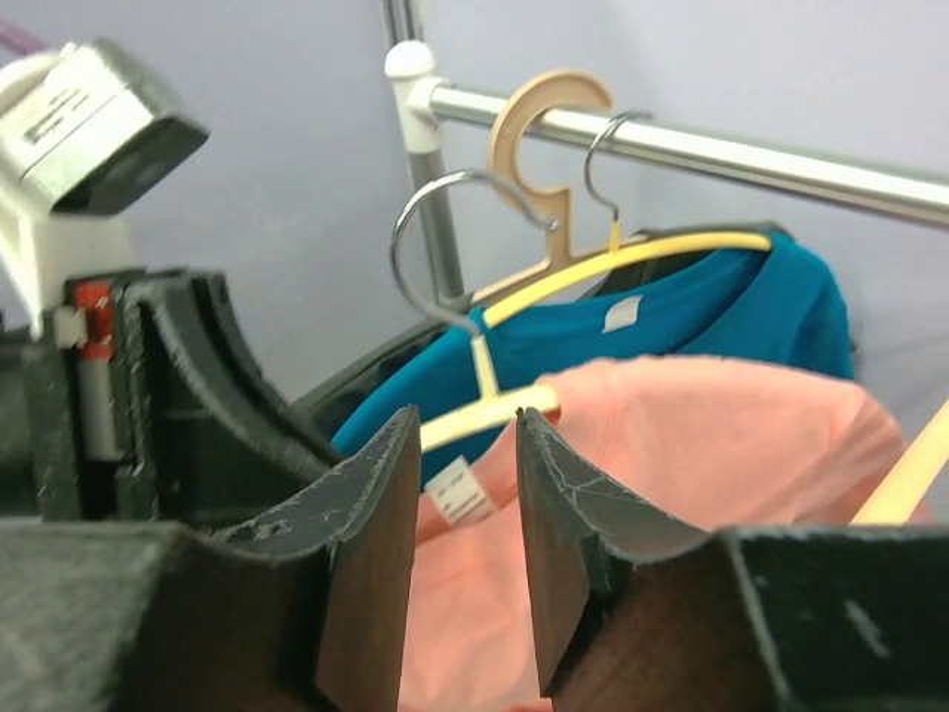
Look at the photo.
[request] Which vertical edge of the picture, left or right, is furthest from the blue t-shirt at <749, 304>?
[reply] Left
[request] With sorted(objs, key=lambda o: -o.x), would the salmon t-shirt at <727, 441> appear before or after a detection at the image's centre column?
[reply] Before
